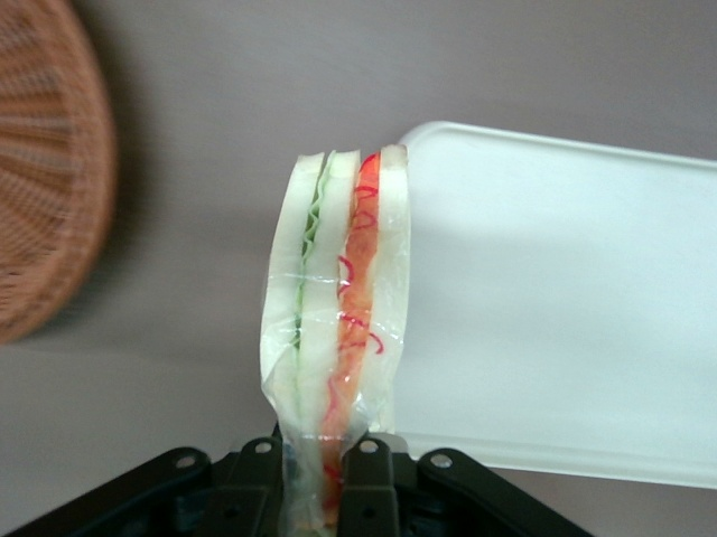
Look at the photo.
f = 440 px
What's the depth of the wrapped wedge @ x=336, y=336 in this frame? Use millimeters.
132 mm or so.
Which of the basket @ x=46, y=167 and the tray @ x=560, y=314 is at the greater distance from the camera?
The tray is farther.
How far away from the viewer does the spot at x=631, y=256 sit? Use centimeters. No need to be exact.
The depth is 32 cm.
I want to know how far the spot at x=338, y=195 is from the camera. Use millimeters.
160 mm or so.
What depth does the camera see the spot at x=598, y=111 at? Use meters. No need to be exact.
Roughly 0.29 m.
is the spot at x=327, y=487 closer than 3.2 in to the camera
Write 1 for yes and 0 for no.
0
